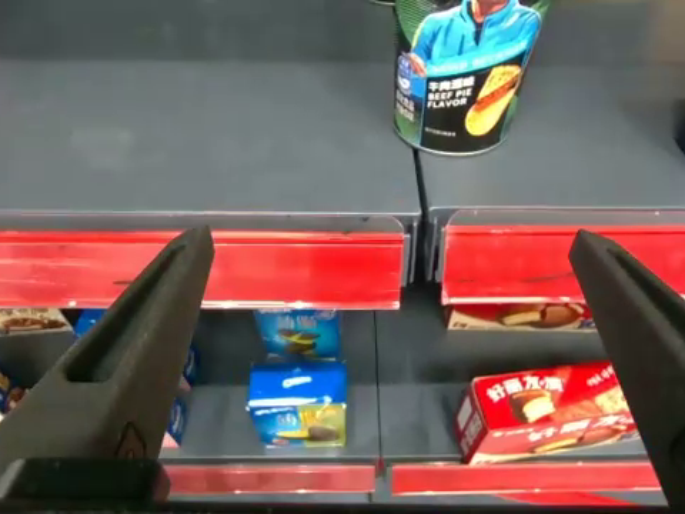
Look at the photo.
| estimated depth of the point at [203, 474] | 55.4cm |
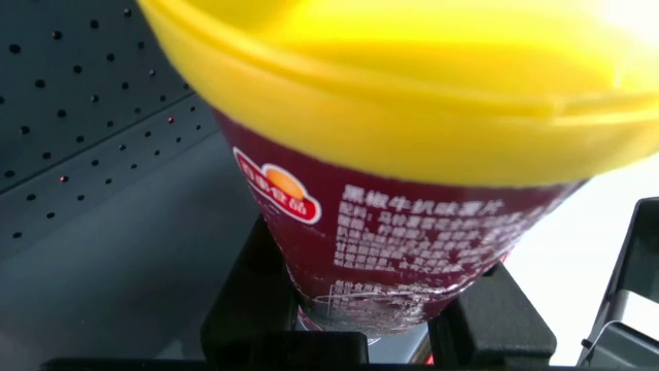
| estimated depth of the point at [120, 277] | 29.3cm |
